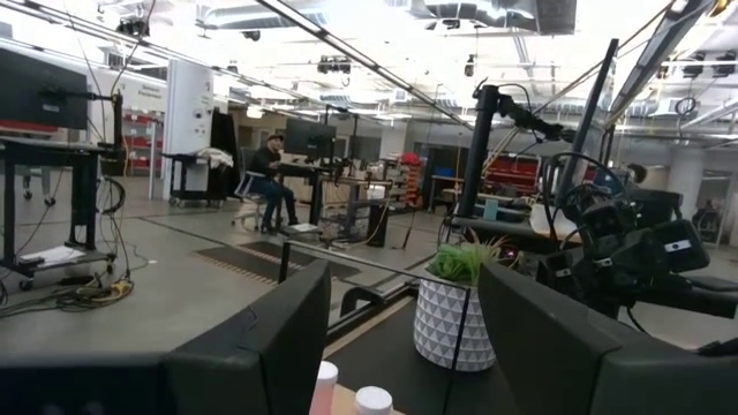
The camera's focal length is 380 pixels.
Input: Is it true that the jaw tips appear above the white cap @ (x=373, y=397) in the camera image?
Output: Yes.
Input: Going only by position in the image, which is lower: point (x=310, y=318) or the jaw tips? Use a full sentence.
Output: Point (x=310, y=318) is lower in the image.
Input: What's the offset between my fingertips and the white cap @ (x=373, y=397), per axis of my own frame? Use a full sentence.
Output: Your fingertips get to the white cap @ (x=373, y=397) if you move the hand 0.4 inches left, 7.5 inches down and 5.4 inches forward.
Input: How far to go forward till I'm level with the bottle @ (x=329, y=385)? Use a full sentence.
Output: The bottle @ (x=329, y=385) lies ahead of the gripper tips, along the gripper axis, by 5.6 inches.
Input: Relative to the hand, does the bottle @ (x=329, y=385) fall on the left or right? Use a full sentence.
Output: To grasp the bottle @ (x=329, y=385), the jaws have to slide left.
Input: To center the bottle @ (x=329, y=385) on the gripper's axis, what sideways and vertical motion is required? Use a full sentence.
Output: The alignment correction needed for the bottle @ (x=329, y=385) in the end effector's frame is 1.8 inches left and 7.3 inches down.
